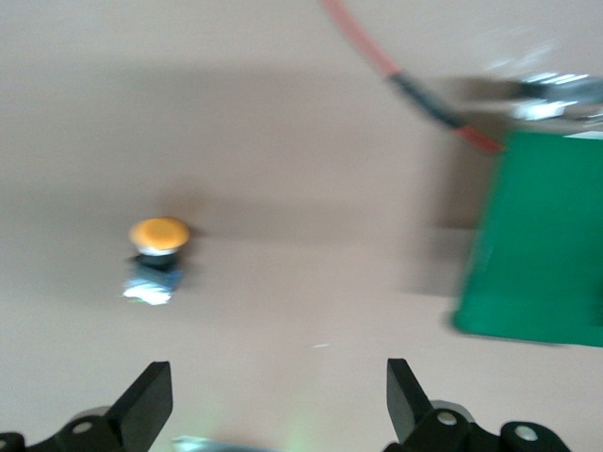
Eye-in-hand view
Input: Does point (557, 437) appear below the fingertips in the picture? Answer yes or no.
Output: yes
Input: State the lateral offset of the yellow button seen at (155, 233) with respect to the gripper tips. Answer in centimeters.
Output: left: 11.7 cm
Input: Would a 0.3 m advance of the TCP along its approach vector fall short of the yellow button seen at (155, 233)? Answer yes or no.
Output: no
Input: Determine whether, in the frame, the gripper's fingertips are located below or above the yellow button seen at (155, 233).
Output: below
